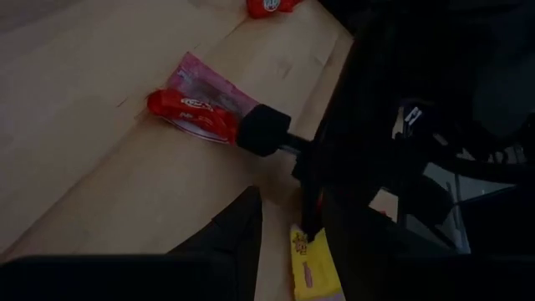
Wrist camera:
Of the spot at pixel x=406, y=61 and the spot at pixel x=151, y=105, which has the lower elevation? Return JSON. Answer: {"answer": "spot at pixel x=151, y=105"}
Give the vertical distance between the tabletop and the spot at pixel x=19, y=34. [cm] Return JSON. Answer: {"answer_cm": 0}
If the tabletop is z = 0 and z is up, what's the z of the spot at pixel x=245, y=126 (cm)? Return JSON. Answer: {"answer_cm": 5}
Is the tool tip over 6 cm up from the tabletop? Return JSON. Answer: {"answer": true}
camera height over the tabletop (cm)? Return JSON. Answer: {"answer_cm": 23}
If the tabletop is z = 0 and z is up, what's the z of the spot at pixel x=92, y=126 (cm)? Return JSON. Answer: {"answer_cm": 0}
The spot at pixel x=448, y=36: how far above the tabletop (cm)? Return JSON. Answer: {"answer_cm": 19}
